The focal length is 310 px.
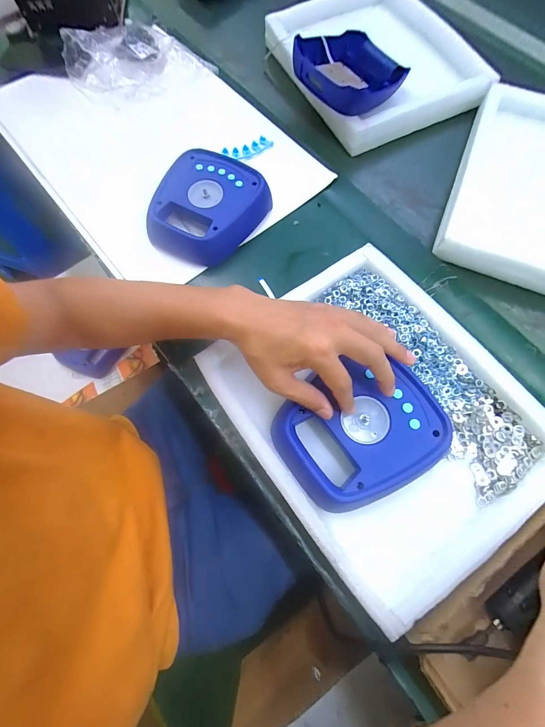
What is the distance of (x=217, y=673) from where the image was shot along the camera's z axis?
0.985 metres

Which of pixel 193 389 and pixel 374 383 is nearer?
pixel 374 383

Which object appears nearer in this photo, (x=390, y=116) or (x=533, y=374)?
(x=533, y=374)

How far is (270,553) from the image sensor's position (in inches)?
18.86

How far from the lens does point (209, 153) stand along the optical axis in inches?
19.22

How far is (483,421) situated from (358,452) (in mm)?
162

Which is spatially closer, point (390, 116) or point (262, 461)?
point (262, 461)

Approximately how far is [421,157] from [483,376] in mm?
433

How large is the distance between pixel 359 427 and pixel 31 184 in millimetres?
1054

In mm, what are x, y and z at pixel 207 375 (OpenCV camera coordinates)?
(-80, 15, 380)

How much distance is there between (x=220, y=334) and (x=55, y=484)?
227 millimetres

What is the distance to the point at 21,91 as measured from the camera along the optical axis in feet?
2.103

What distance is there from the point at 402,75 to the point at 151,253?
79.2 cm

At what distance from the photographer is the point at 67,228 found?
0.931 metres

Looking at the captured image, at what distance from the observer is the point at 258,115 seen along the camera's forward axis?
57.2 cm

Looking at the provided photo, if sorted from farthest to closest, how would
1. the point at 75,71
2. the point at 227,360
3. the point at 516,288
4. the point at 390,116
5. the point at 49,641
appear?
the point at 75,71 > the point at 390,116 > the point at 516,288 > the point at 227,360 > the point at 49,641

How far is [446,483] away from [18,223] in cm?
127.4

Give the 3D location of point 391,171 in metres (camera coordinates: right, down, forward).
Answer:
(0.214, -0.344, 0.554)

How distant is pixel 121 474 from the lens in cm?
41.2

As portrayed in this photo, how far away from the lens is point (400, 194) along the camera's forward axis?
1.723 ft

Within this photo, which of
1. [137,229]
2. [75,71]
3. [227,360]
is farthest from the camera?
[137,229]

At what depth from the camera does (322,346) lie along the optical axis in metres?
0.276

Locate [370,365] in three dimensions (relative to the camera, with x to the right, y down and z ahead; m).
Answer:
(0.097, 0.002, 0.305)
